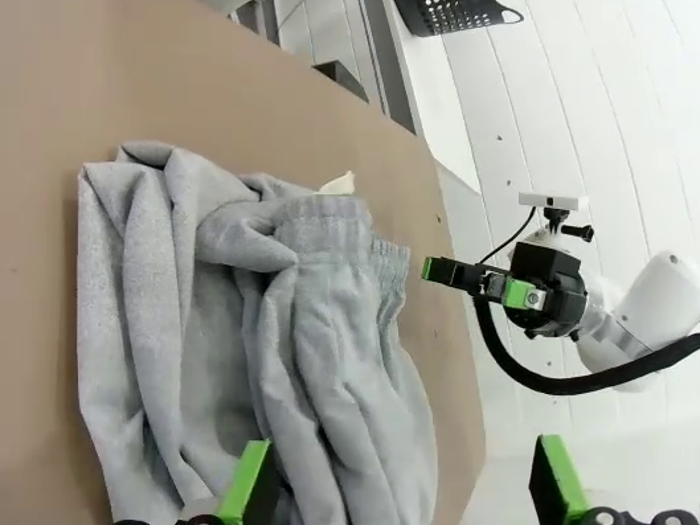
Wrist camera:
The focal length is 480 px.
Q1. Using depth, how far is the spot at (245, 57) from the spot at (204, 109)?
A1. about 8.2 cm

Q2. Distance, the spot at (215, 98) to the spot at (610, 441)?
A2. about 174.1 cm

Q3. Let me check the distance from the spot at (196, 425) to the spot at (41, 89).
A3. about 17.3 cm

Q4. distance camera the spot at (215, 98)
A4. about 30.1 cm

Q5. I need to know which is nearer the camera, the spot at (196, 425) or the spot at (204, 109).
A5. the spot at (196, 425)

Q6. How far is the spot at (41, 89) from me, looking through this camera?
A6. about 17.9 cm

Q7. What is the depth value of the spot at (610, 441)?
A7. about 147.6 cm

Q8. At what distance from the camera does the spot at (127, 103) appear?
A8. about 23.0 cm

